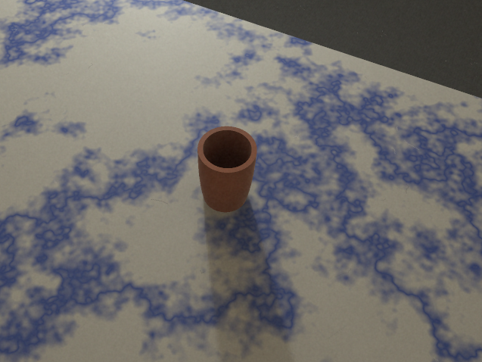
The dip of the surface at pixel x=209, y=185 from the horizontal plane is 88 degrees.
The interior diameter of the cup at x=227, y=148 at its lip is 3.7 centimeters.
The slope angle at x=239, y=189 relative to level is 87 degrees.
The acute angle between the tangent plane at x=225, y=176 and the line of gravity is 0 degrees.
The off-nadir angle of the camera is 36 degrees.
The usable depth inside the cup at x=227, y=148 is 5.5 centimeters.
